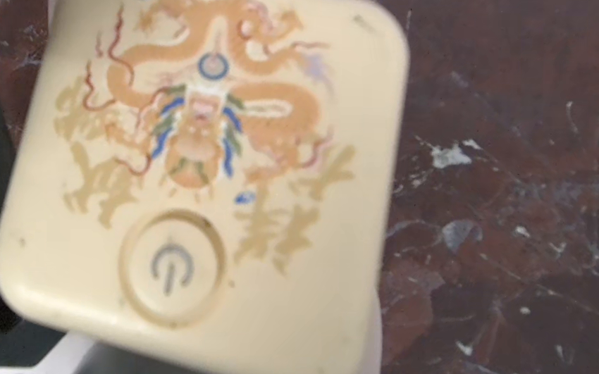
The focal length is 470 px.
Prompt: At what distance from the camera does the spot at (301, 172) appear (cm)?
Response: 7.8 cm

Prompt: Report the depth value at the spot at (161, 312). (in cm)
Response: 7.2 cm

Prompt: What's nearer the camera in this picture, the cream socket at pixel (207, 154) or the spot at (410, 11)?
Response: the cream socket at pixel (207, 154)

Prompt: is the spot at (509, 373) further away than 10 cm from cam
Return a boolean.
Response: true

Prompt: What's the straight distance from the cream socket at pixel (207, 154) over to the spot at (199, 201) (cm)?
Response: 0.7 cm

